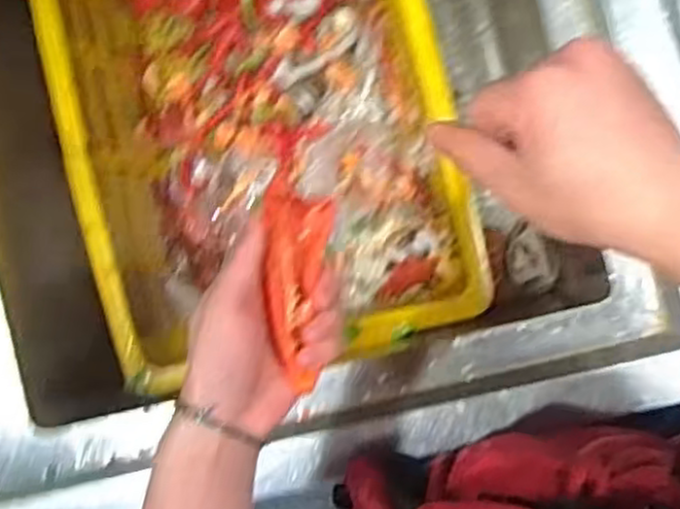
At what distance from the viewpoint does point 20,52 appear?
753mm

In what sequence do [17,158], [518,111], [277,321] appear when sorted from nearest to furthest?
[518,111], [277,321], [17,158]

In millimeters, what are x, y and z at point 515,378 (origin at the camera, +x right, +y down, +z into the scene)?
(140, 99, 589)

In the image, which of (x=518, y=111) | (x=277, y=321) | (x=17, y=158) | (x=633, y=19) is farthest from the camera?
(x=17, y=158)

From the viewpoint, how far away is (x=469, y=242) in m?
0.699

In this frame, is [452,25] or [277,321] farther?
[452,25]

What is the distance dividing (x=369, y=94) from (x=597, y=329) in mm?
353

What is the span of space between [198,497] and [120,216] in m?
0.522

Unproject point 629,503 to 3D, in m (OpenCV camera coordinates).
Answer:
(0.160, 0.138, 0.406)

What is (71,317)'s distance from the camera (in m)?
0.817

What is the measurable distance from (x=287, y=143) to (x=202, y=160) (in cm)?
11.0

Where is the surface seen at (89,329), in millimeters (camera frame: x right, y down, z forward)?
(-278, 85, 835)

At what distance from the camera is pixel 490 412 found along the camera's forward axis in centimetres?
57.6

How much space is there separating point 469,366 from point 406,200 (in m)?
0.246

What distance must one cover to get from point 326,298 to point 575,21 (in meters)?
0.321

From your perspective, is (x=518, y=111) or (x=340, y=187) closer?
(x=518, y=111)

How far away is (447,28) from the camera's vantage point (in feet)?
2.713

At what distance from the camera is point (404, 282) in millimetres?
779

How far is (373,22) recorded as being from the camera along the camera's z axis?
795 mm

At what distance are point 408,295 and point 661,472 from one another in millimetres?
385

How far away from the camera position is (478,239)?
0.697m

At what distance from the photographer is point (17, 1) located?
75.2cm

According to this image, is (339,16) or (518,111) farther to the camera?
(339,16)
